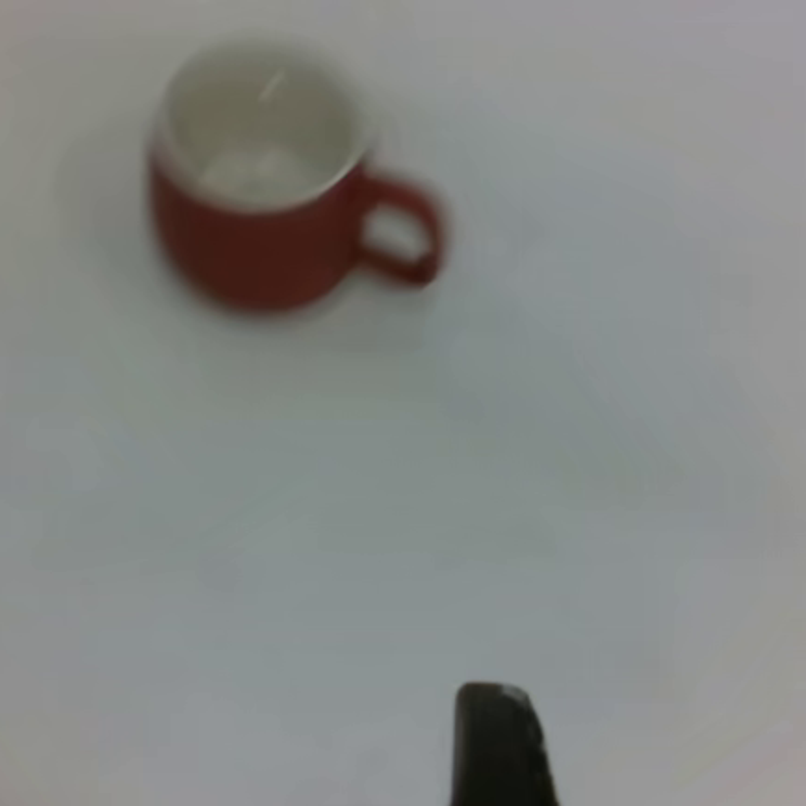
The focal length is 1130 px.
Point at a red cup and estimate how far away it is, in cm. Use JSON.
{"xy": [249, 223], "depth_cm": 42.1}
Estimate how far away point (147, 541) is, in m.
0.453
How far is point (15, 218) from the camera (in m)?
0.500
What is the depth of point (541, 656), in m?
0.448
